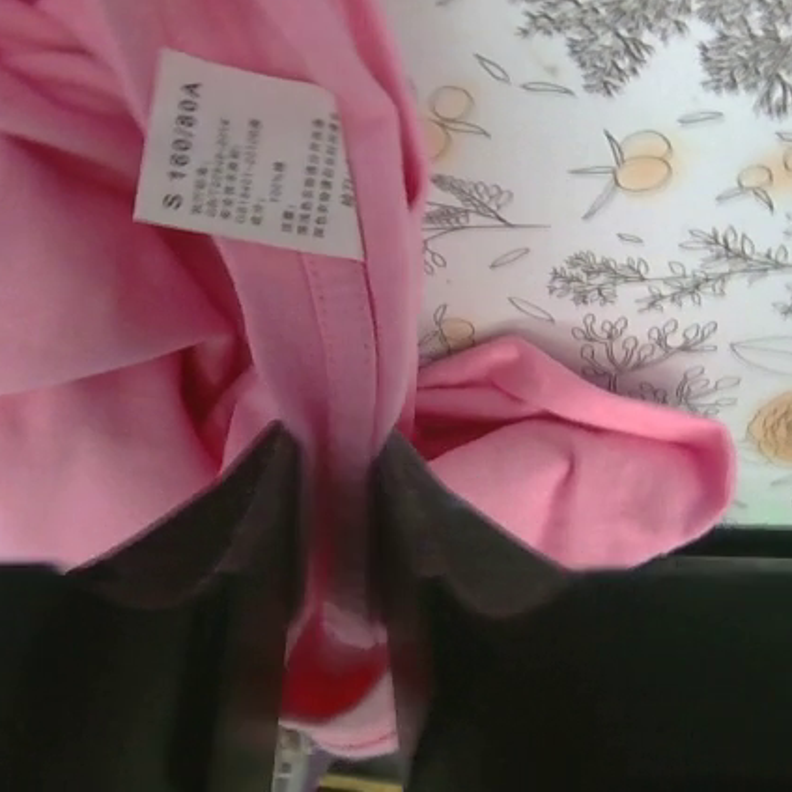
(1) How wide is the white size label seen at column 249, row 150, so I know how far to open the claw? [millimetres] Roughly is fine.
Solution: around 35 millimeters
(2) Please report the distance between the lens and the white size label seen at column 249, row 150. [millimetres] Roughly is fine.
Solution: around 124 millimeters
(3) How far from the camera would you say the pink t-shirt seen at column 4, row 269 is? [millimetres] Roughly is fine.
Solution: around 143 millimeters
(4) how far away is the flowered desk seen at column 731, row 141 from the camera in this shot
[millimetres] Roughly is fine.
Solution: around 148 millimeters
